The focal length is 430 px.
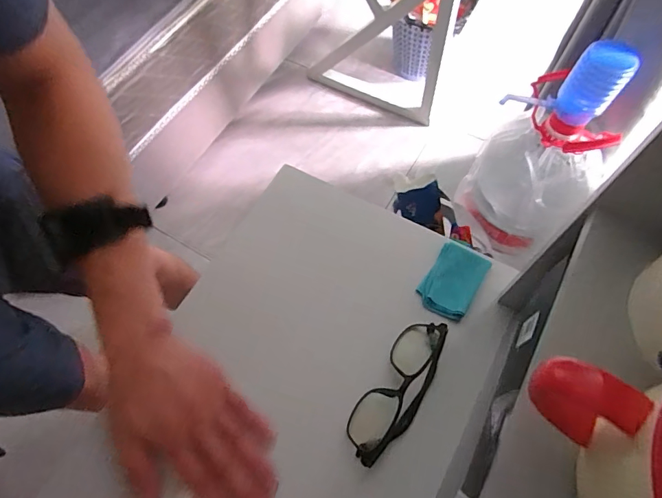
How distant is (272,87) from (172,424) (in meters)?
1.453

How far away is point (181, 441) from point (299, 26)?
5.098 ft

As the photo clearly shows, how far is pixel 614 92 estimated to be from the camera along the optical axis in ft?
2.323

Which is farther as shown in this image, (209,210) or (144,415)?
(209,210)

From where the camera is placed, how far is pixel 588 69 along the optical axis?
72.7 centimetres

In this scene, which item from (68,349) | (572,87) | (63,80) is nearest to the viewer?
(63,80)

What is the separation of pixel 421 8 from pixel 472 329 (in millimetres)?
1209

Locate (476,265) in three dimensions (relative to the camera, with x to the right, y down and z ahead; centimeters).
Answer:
(14.3, 1.6, 42.3)

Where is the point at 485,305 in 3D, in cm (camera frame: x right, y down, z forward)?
(14.7, 5.3, 40.9)

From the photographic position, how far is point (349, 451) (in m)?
0.375

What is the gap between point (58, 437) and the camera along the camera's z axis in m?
1.049

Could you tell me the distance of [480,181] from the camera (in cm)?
100.8

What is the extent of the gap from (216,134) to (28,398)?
1080 mm

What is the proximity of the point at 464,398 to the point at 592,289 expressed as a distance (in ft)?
0.526

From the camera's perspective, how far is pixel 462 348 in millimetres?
398

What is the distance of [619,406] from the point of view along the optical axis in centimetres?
14.4

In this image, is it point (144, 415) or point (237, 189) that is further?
point (237, 189)

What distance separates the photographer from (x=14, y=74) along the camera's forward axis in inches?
11.58

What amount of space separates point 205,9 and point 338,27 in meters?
0.719

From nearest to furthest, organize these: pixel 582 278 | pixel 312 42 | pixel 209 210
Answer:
pixel 582 278 < pixel 209 210 < pixel 312 42

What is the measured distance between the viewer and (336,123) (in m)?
1.546

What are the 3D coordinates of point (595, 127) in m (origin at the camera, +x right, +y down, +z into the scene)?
(0.517, -0.237, 0.845)

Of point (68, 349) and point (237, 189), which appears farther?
point (237, 189)
